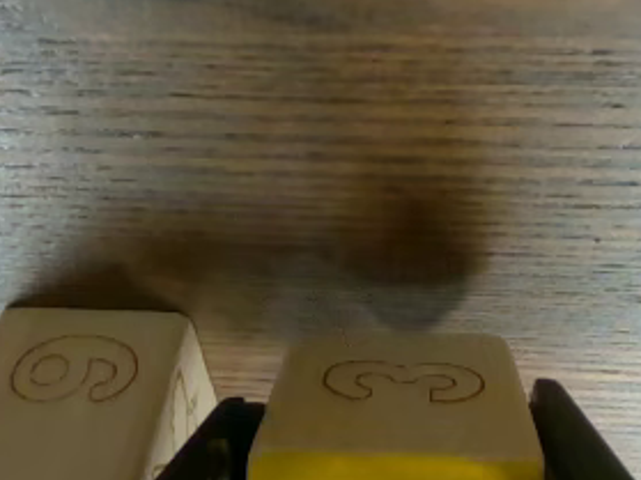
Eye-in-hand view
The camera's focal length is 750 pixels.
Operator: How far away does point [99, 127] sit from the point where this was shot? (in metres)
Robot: 0.09 metres.
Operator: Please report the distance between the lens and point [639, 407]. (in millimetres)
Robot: Looks like 120 millimetres.
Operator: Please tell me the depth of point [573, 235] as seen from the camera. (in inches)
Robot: Somewhere near 4 inches.
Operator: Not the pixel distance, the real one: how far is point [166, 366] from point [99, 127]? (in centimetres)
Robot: Somewhere around 4 centimetres.
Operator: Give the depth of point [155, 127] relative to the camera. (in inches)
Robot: Roughly 4 inches from the viewpoint.
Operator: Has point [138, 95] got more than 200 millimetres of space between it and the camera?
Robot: No
